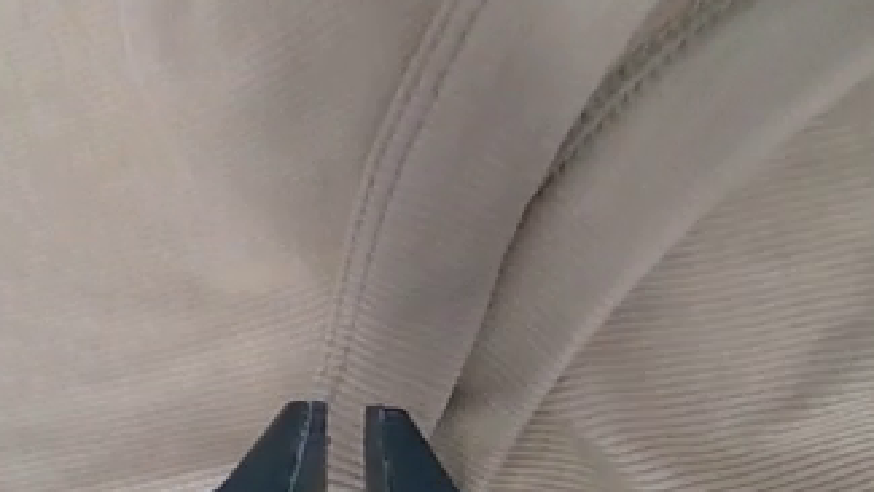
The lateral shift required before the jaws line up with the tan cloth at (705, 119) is 50 millimeters right.
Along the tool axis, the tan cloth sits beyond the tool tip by 30 millimeters.
